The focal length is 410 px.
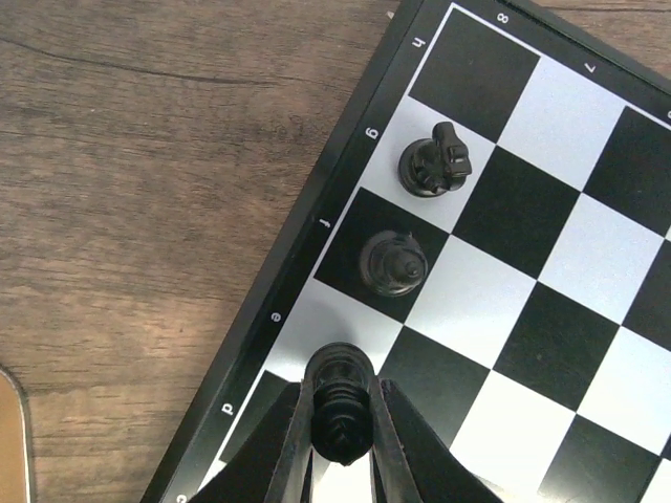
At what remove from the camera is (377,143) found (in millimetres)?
126

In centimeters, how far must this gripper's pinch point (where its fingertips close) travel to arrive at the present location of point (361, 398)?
0.8

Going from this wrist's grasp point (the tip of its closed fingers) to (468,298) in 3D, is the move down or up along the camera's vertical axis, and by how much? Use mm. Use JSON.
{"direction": "up", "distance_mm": 21}

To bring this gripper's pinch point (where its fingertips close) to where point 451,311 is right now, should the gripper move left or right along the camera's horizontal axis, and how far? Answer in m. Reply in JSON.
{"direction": "right", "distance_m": 0.034}

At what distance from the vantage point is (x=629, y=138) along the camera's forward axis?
0.427 feet

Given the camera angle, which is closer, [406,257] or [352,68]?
[406,257]

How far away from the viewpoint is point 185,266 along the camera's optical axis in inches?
5.53

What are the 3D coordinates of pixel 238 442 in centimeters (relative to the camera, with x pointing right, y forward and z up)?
(-3.1, 12.6, -5.8)

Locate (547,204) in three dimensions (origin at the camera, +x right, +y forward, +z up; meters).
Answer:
(0.066, 0.129, 0.016)

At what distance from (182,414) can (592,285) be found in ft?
0.469

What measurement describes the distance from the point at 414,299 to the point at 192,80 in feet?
0.344

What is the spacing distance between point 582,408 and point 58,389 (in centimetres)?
17.5

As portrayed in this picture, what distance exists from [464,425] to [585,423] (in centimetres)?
4.0

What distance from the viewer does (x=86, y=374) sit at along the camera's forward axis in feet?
0.458

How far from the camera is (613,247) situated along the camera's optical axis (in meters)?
0.130

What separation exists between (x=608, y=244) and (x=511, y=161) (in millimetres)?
41

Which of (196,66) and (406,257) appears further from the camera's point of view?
(196,66)

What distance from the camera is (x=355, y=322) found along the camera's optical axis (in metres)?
0.127

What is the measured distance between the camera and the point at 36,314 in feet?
0.454

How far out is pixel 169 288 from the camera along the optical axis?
140 millimetres

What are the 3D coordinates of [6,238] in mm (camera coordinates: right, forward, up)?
(-113, 138, 6)

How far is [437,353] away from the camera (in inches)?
5.04

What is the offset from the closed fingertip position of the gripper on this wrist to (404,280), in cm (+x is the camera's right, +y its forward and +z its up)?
(1.4, 0.1, 2.9)

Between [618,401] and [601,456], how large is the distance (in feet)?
0.060
